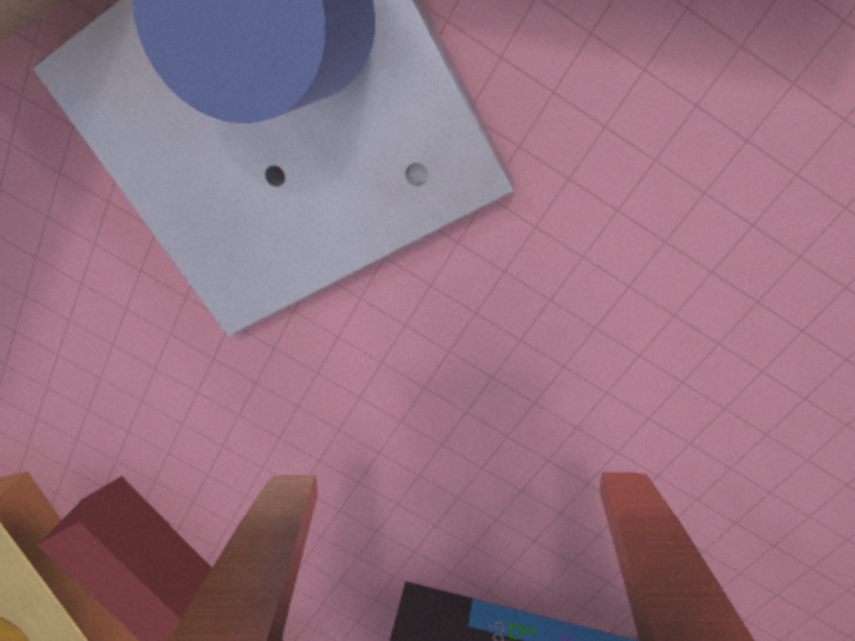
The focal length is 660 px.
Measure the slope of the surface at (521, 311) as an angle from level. Around 0°
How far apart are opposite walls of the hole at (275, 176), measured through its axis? Around 0.5 centimetres
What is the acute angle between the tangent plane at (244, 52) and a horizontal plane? Around 0°
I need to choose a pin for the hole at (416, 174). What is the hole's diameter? Around 0.5 centimetres
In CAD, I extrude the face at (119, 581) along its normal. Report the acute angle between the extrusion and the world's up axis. Around 0°
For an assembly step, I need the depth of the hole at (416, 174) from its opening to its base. Around 0.4 centimetres
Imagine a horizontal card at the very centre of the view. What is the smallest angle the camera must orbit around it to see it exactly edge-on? Around 63°
